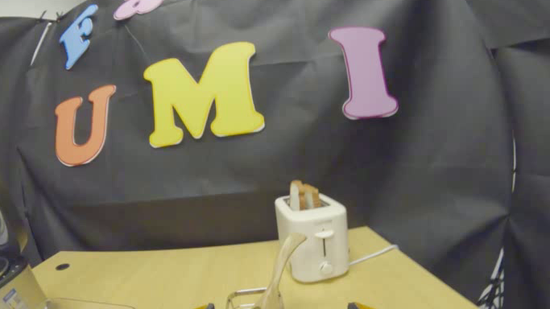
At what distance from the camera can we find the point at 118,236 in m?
0.78

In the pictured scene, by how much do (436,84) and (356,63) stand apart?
24.1 centimetres

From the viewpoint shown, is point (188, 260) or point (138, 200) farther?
point (138, 200)

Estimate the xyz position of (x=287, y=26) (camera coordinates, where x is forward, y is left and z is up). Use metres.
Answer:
(0.716, -0.035, 0.442)

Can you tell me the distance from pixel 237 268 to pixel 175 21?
0.93m

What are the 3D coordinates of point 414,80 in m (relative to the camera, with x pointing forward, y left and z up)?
(0.666, -0.388, 0.265)

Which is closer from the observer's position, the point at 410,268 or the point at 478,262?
the point at 410,268

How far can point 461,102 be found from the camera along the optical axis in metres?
0.63

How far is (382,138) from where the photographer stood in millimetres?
699

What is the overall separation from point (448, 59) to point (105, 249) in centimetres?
136.5

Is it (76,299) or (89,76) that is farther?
(89,76)

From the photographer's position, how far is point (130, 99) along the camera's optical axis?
799 mm

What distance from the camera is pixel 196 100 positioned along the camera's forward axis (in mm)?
757

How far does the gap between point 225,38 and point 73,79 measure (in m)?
0.69

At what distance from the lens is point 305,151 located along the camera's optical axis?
0.72 meters

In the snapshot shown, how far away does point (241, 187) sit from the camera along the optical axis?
737 mm

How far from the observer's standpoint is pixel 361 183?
0.72m
